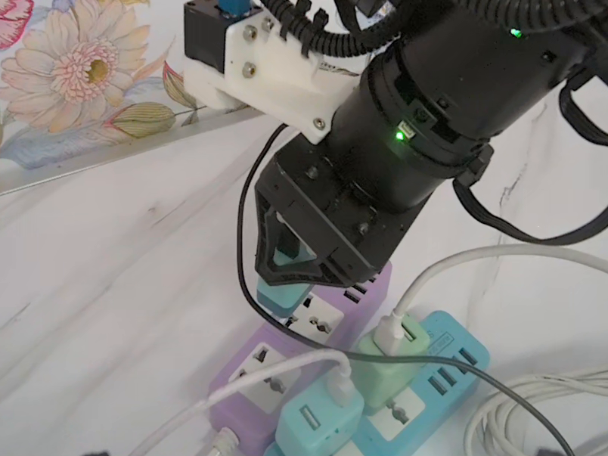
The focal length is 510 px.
Input: how far between the point at (76, 16) and the point at (208, 425)
(in inches)
Output: ~13.2 inches
Input: how far between the point at (469, 286) and the point at (187, 197)
(in inches)
Output: ~10.0 inches
Input: how far between the point at (96, 381) and the point at (485, 63)
(in inches)
Output: ~11.9 inches
Input: So how far away from us is the point at (187, 197) in this picture (inches)?
Output: ~18.2 inches
Input: Tell me the distance from the camera to the point at (96, 381). (in inches)
Output: ~13.5 inches
Input: Which is at a greater distance from the camera, the point at (76, 16) or the point at (193, 367)?
Output: The point at (76, 16)
